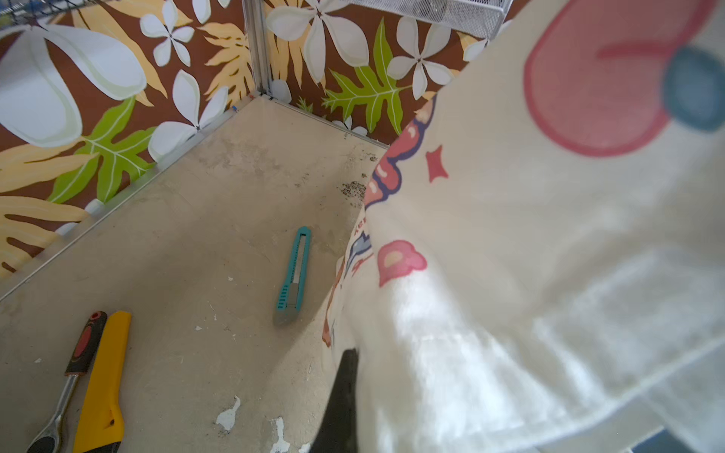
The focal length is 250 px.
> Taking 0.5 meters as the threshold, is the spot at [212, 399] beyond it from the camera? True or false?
False
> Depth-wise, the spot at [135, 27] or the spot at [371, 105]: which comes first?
The spot at [135, 27]
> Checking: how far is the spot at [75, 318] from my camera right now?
Approximately 0.325 meters
